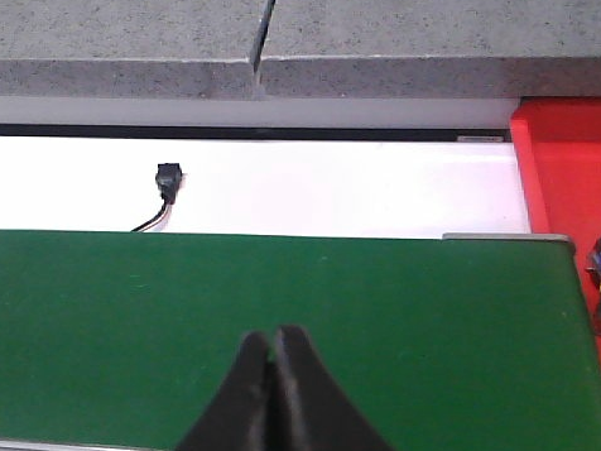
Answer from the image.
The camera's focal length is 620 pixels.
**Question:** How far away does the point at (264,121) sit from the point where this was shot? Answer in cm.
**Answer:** The camera is 57.6cm from the point at (264,121).

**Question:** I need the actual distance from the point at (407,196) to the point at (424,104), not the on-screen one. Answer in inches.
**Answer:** ~3.3in

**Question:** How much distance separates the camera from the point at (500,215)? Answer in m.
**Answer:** The point at (500,215) sits about 0.504m away.

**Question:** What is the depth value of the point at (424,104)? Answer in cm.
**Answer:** About 54.2cm.

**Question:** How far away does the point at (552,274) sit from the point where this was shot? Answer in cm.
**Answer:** 37.9cm.

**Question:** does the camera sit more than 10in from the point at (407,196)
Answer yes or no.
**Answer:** yes

